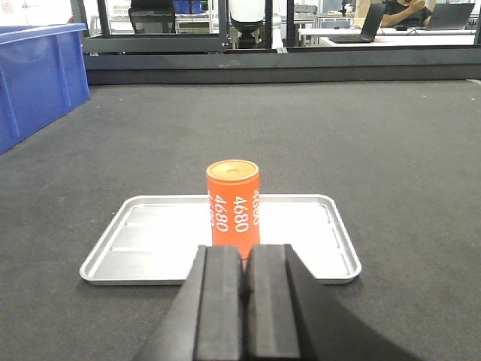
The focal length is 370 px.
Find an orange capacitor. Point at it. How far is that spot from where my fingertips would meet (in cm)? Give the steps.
Where the fingertips would meet: at (241, 260), depth ≈ 12.0 cm
Orange capacitor: at (231, 202), depth ≈ 30.5 cm
Forward = object depth - fingertip depth = 30.5 - 12.0 = 18.5 cm
Right of the fingertips ≈ -0.8 cm
Down from the fingertips ≈ -0.1 cm
Straight-line distance = √(forward² + right² + down²) = √(18.5² + (-0.8)² + (-0.1)²) = 18.5 cm
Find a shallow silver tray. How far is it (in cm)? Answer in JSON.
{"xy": [150, 249], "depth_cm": 35.5}
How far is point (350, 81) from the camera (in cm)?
100.4
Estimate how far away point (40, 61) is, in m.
0.685
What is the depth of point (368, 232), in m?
0.371
